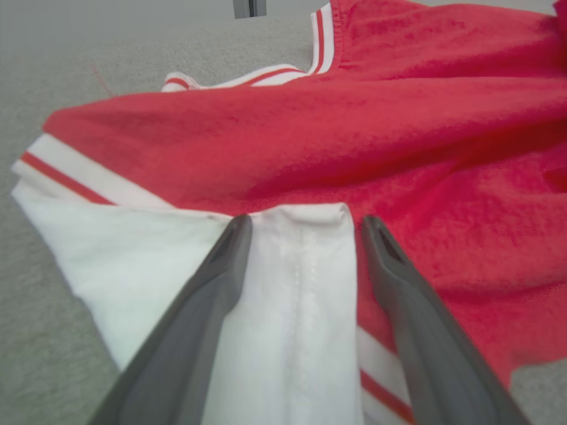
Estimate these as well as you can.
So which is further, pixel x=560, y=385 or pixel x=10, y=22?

pixel x=10, y=22

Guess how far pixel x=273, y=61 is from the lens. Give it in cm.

18.2

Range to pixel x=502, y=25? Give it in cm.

14.2

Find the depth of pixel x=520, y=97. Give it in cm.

11.8

